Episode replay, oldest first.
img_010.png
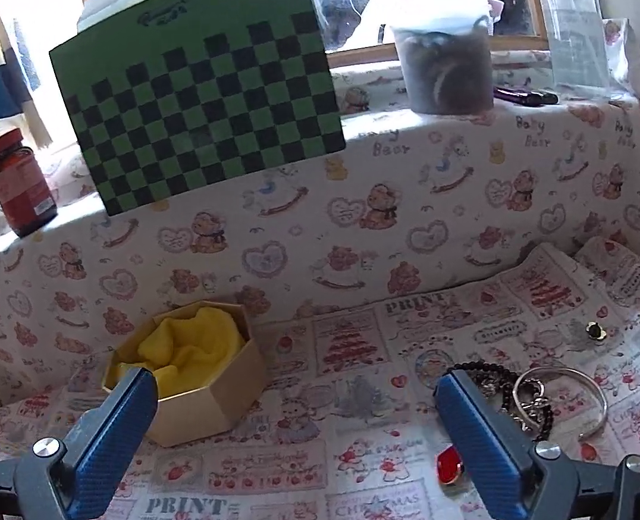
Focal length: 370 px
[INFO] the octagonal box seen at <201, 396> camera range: 0.201 m.
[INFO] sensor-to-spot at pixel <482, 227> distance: 0.289 m.
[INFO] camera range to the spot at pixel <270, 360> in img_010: 0.281 m.
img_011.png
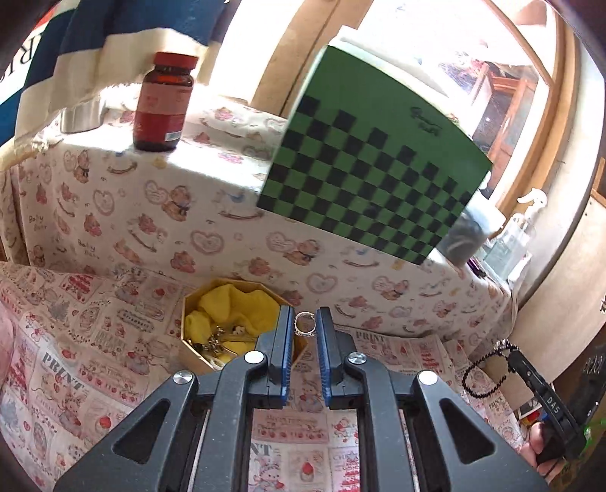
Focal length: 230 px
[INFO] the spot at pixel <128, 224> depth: 0.201 m.
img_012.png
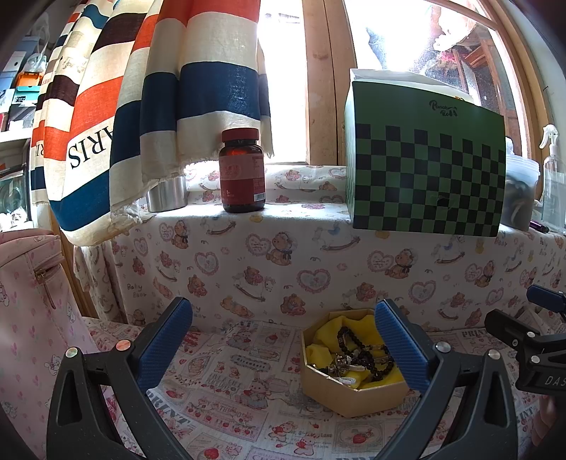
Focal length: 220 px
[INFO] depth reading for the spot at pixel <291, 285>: 0.244 m.
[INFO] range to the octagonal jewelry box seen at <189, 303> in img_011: 0.207 m.
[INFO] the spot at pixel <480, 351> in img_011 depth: 0.406 m.
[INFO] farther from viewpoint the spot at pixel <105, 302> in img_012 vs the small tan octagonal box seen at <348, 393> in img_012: The spot at pixel <105, 302> in img_012.
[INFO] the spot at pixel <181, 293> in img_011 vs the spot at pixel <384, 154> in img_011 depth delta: 0.096 m.
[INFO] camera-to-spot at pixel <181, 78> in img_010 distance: 0.190 m.
